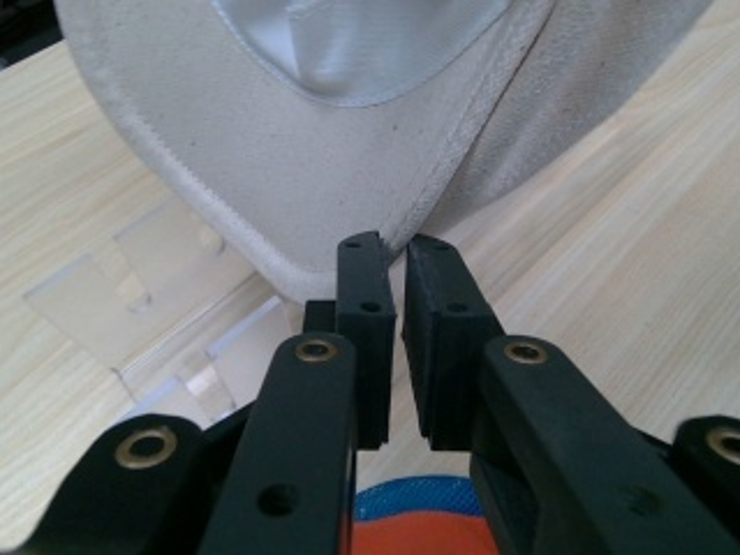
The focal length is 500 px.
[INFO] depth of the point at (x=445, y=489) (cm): 17.3
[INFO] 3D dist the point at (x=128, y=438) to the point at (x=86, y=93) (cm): 35.9
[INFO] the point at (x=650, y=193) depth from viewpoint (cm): 26.2
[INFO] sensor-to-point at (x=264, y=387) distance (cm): 6.8
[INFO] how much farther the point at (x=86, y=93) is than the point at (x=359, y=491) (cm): 15.0
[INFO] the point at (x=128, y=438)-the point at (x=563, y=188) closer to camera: point at (x=128, y=438)
